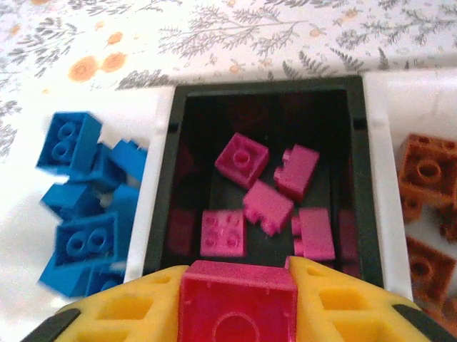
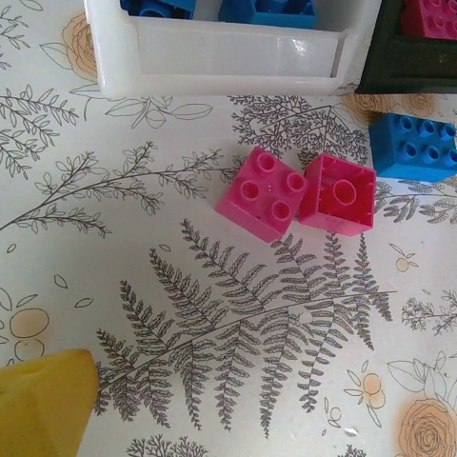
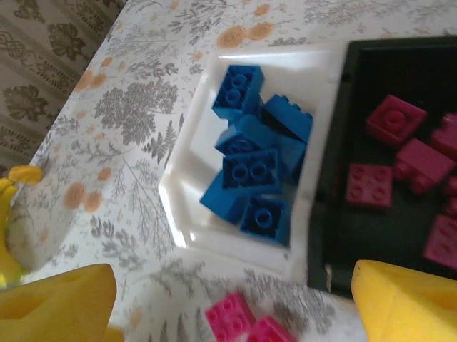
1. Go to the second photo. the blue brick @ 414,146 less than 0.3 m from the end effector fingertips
Yes
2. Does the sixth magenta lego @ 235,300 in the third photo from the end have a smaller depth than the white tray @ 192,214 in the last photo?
Yes
